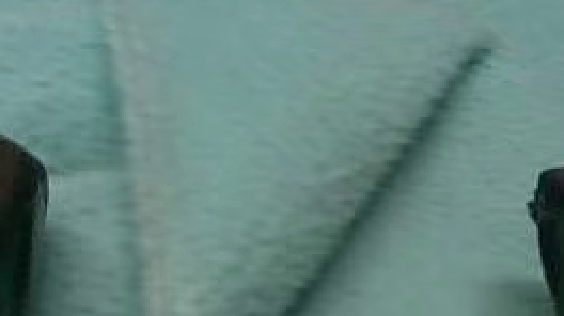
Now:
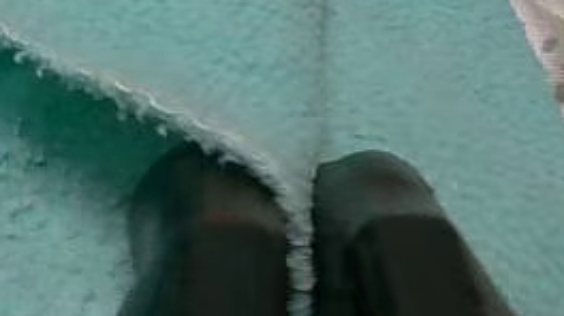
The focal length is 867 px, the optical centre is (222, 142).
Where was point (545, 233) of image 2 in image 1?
out of view
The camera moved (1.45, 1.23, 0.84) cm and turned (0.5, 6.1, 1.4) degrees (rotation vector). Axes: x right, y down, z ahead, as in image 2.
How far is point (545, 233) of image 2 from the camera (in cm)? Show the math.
Same point in image 1: out of view, so can't triangulate
Depth ≈ 12.5 cm
